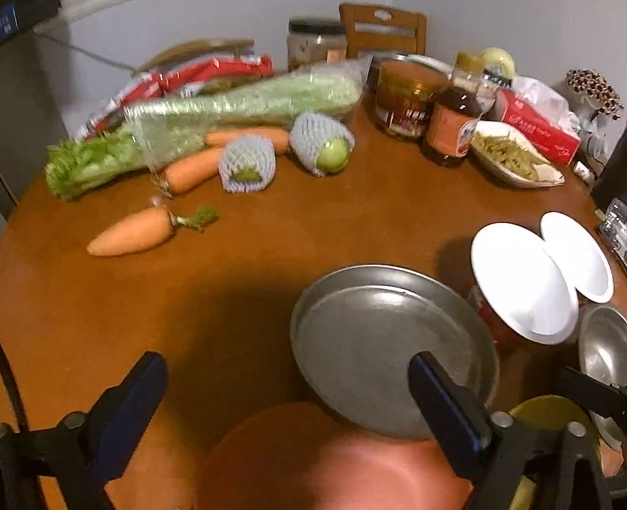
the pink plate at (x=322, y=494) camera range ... 137 mm.
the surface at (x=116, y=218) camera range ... 269 mm.
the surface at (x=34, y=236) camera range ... 247 mm.
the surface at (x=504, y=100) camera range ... 413 mm.
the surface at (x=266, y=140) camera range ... 295 mm.
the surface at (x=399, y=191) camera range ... 320 mm.
